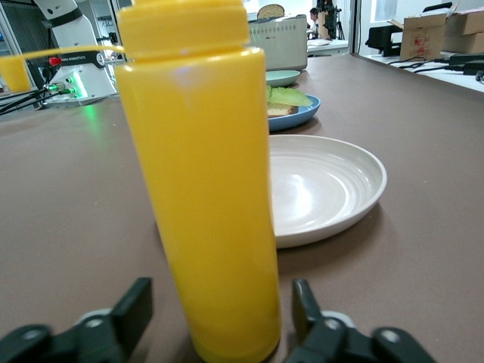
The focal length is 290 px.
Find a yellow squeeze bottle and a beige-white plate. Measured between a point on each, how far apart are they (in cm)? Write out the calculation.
Yellow squeeze bottle: at (192, 83), depth ~ 7.6 cm
Beige-white plate: at (328, 181), depth ~ 27.4 cm
Gap in the image plane ~ 9.6 cm
Depth gap = 27.4 - 7.6 = 19.8 cm
Straight-line distance = sqrt(gap in the image plane**2 + depth gap**2) = sqrt(9.6**2 + 19.8**2) = 22.0 cm
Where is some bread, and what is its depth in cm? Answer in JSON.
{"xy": [276, 110], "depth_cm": 48.1}
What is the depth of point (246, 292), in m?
0.11
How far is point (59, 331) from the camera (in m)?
0.17
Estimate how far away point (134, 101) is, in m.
0.08
